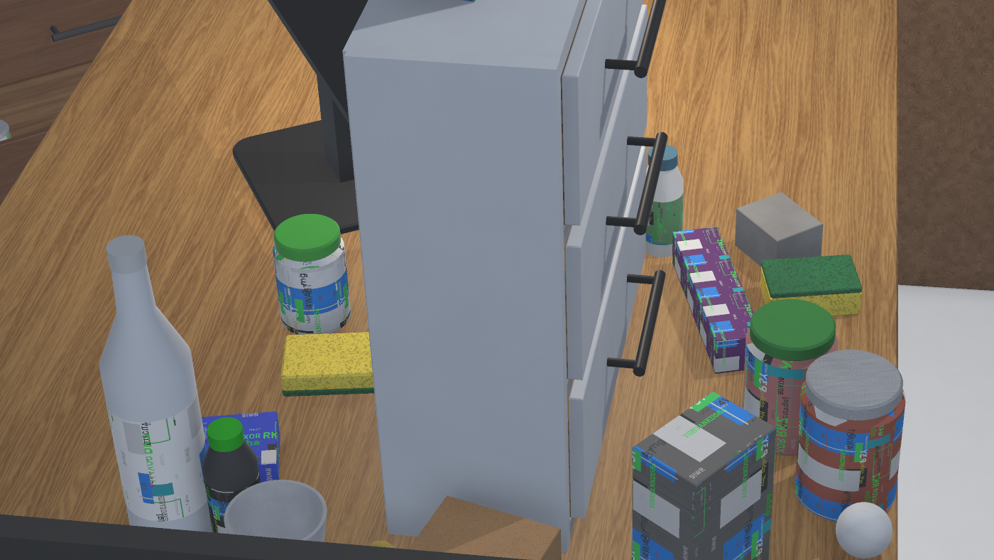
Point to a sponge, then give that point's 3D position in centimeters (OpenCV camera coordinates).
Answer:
(814, 282), at (31.2, 0.2, 198.4)

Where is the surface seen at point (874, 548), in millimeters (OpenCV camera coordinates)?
(316, 225, 1691)

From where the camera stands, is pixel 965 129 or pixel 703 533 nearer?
pixel 703 533

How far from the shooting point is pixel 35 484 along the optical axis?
1833 millimetres

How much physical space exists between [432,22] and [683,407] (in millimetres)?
531

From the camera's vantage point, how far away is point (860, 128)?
7.462ft

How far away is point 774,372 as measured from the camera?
1769mm

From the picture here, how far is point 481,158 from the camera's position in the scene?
4.965 ft

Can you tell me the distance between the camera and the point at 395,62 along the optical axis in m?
1.478

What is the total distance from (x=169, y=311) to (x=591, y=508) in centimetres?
51.8

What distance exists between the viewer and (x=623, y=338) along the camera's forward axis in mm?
1919

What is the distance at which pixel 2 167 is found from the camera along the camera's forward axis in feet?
9.343

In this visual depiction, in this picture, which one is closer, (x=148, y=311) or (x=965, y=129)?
(x=148, y=311)

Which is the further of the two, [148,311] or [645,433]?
[645,433]

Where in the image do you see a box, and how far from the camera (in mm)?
(777, 230), 2034 mm

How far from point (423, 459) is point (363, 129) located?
1.066 ft

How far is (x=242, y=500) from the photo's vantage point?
5.560 ft

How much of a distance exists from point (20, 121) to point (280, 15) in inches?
37.37

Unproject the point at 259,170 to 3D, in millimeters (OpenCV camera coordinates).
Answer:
(-263, -120, 2230)
